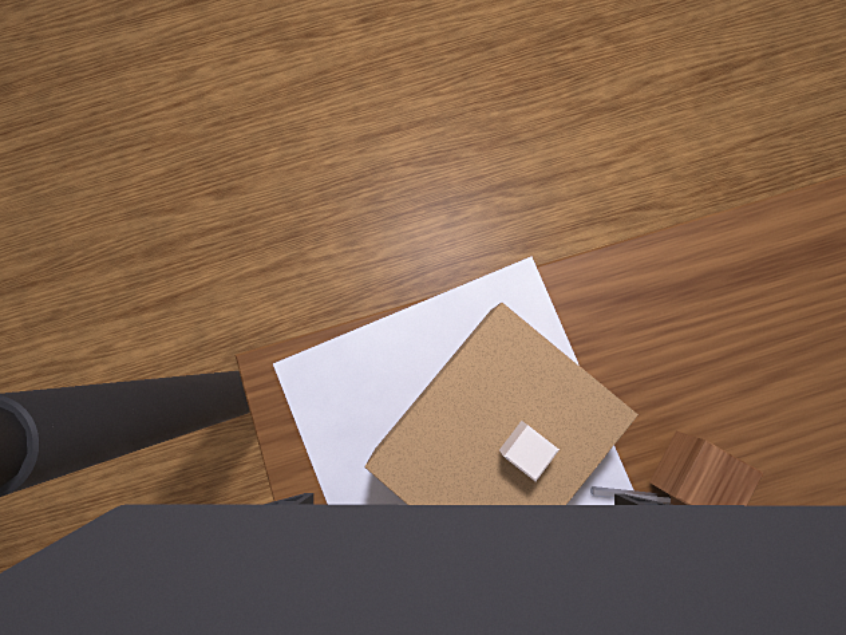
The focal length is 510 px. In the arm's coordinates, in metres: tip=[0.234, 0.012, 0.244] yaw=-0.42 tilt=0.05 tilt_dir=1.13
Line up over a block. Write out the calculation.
Block: at (528, 450)
Where the gripper would land: (444, 412)
Gap right in the picture ~ 0.057 m
Gap up in the picture ~ -0.023 m
Picture right, in the arm's axes = (cos(yaw), sin(yaw)) = (cos(-0.42), sin(-0.42)) = (0.913, -0.408)
Picture up, in the arm's axes = (-sin(yaw), cos(yaw)) = (0.408, 0.913)
Move = gap right * picture right + gap up * picture up = 0.057 * (0.913, -0.408) + (-0.023) * (0.408, 0.913) = (0.043, -0.044) m
Target = tip + move = (0.234, 0.012) + (0.043, -0.044) = (0.277, -0.032) m
Distance to move = sqrt(0.043**2 + (-0.044)**2) = 0.062 m
Lined up to begin with (within 0.02 m)? 0.062 >= 0.02, so no
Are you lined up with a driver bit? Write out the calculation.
Driver bit: at (611, 490)
Where the gripper would land: (444, 412)
Gap right in the picture ~ 0.148 m
Gap up in the picture ~ -0.075 m
Picture right, in the arm's axes = (cos(yaw), sin(yaw)) = (cos(-0.42), sin(-0.42)) = (0.913, -0.408)
Picture up, in the arm's axes = (-sin(yaw), cos(yaw)) = (0.408, 0.913)
Move = gap right * picture right + gap up * picture up = 0.148 * (0.913, -0.408) + (-0.075) * (0.408, 0.913) = (0.105, -0.129) m
Target = tip + move = (0.234, 0.012) + (0.105, -0.129) = (0.339, -0.117) m
Distance to move = sqrt(0.105**2 + (-0.129)**2) = 0.166 m
Lined up (within 0.02 m)? 0.166 >= 0.02, so no
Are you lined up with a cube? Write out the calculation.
Cube: at (704, 473)
Where the gripper would land: (444, 412)
Gap right in the picture ~ 0.208 m
Gap up in the picture ~ -0.051 m
Picture right, in the arm's axes = (cos(yaw), sin(yaw)) = (cos(-0.42), sin(-0.42)) = (0.913, -0.408)
Picture up, in the arm's axes = (-sin(yaw), cos(yaw)) = (0.408, 0.913)
Move = gap right * picture right + gap up * picture up = 0.208 * (0.913, -0.408) + (-0.051) * (0.408, 0.913) = (0.169, -0.131) m
Target = tip + move = (0.234, 0.012) + (0.169, -0.131) = (0.403, -0.119) m
Distance to move = sqrt(0.169**2 + (-0.131)**2) = 0.214 m
Lined up (within 0.02 m)? 0.214 >= 0.02, so no
